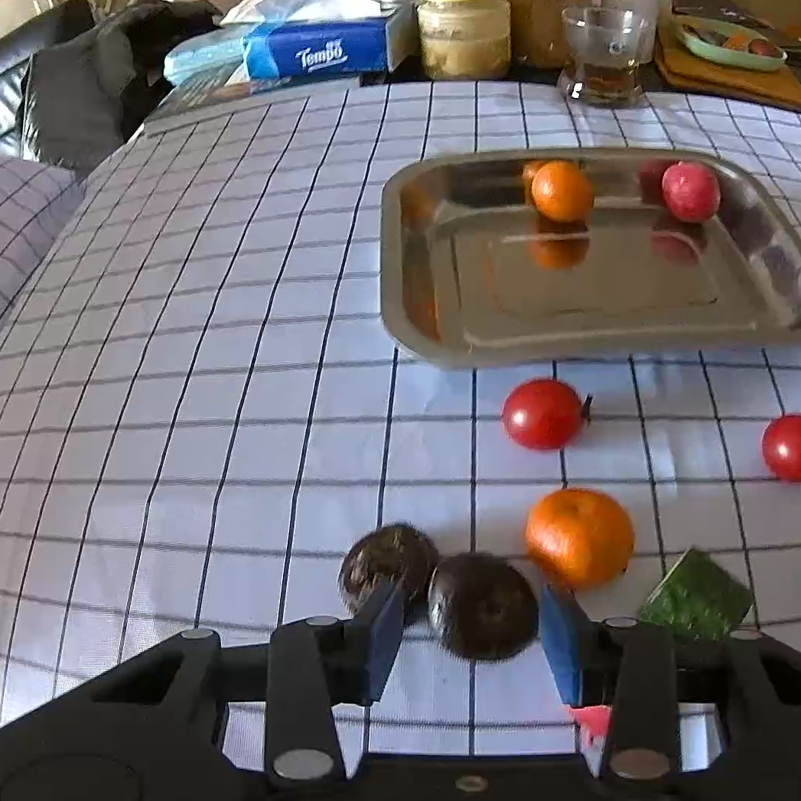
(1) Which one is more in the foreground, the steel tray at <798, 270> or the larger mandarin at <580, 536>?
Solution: The larger mandarin is closer to the camera.
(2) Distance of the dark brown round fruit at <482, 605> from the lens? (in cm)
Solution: Around 20.4 cm.
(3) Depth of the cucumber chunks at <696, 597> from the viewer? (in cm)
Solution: The camera is 19.7 cm from the cucumber chunks at <696, 597>.
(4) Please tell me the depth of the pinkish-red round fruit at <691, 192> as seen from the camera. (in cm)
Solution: I'd estimate 32.3 cm.
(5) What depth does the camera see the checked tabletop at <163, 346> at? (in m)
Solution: About 0.312 m from the camera.
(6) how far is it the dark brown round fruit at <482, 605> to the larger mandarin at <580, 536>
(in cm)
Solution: That's roughly 4.4 cm.
